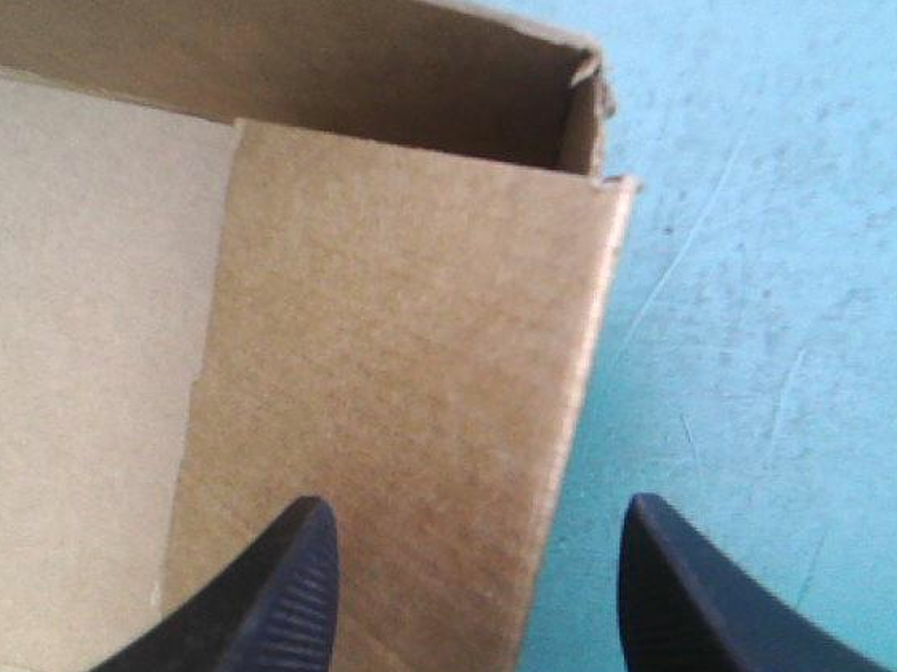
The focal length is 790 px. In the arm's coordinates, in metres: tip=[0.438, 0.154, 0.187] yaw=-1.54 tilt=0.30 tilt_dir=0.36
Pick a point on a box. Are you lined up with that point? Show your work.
Box: at (180, 172)
Going straight down, the gripper lands at: (470, 552)
Offset right in the image ≈ -0.090 m
Offset up in the image ≈ 0.070 m
Image right, in the arm's axes = (cos(yaw), sin(yaw)) = (cos(-1.54), sin(-1.54)) = (0.031, -1.000)
Image up, in the arm's axes = (-sin(yaw), cos(yaw)) = (1.000, 0.031)
Move = offset right × image right + offset up × image up = -0.090 × (0.031, -1.000) + 0.070 × (1.000, 0.031) = (0.067, 0.092) m
Goal = tip + move = (0.438, 0.154) + (0.067, 0.092) = (0.505, 0.246) m
Distance to move = √(0.067² + 0.092²) = 0.114 m
Lined up (within 0.02 m)? 0.114 ≥ 0.02, so no
